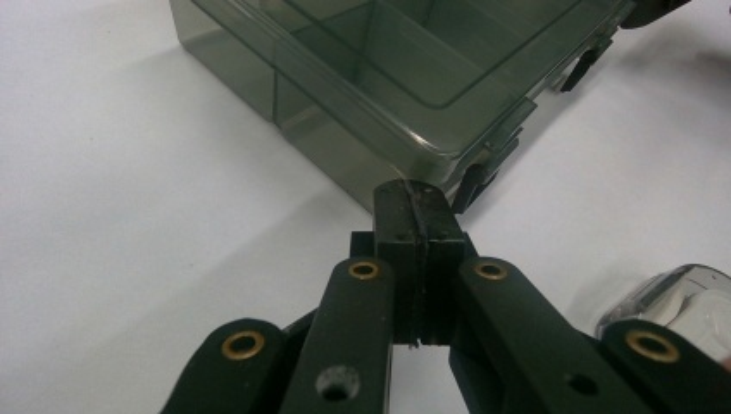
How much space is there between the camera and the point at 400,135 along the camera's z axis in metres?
0.10

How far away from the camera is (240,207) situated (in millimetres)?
127

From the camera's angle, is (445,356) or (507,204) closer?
(445,356)

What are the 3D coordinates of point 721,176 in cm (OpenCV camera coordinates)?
(19.4, -1.7, 20.3)

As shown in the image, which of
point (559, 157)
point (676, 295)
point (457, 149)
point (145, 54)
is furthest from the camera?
point (559, 157)

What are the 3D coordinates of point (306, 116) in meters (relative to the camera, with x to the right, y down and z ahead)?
(-0.020, -0.030, 0.126)

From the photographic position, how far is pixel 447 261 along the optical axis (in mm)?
76

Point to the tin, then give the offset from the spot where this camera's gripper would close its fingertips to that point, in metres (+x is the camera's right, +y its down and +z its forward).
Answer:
[681,302], offset (0.100, 0.031, 0.017)

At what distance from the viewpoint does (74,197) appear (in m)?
0.12

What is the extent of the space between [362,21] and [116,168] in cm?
10.0

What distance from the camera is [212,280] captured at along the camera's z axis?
11.2cm

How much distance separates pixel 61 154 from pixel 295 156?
0.08 m

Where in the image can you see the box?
[371,78]

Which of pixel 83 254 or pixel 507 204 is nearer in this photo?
pixel 83 254

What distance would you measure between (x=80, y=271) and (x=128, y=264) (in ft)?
0.04

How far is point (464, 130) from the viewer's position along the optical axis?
0.353ft

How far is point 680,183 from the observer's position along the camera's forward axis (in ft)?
0.63

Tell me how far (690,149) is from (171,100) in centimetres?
26.7

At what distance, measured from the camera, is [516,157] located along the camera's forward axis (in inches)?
6.77
